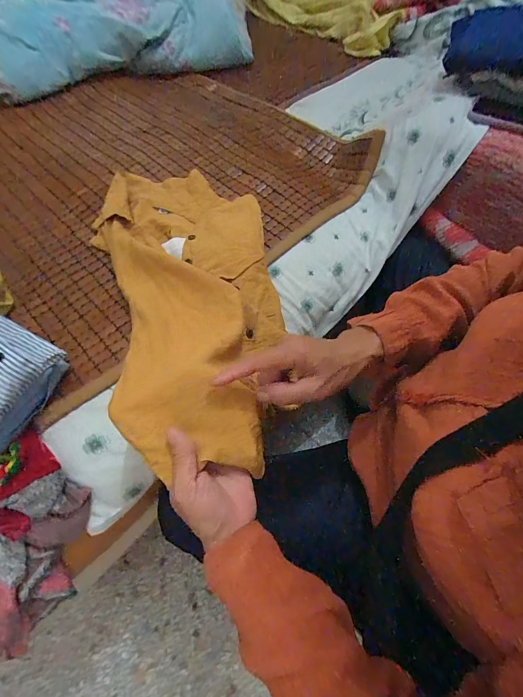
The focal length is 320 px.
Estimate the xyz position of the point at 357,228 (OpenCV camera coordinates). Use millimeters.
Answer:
(184, -230, 623)

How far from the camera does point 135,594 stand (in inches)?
26.90

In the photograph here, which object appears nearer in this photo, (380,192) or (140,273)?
(140,273)

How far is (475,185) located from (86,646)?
1.140 meters

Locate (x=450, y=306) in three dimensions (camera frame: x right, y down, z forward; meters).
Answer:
(0.191, -0.042, 0.329)

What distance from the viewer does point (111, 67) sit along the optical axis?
0.836 m

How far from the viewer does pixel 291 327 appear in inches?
21.18

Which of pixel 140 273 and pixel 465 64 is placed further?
pixel 465 64

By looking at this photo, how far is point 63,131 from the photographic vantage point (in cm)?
73.0

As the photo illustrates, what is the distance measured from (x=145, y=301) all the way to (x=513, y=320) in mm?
414

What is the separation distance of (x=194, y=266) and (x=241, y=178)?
0.286 meters

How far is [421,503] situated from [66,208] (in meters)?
0.727

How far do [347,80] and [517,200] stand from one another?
62.6cm

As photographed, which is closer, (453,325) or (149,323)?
(453,325)

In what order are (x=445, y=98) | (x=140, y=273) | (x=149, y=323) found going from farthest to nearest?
(x=445, y=98) > (x=140, y=273) > (x=149, y=323)

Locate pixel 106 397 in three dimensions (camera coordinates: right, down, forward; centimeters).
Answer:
(-21.4, 6.8, 44.7)

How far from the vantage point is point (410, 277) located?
2.105 ft

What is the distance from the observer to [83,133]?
0.732 m

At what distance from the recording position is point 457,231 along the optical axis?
60.4 cm

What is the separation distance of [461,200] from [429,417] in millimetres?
495

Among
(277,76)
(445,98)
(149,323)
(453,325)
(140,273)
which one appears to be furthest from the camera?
(277,76)

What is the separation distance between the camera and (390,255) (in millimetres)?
607

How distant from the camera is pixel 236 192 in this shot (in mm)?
637
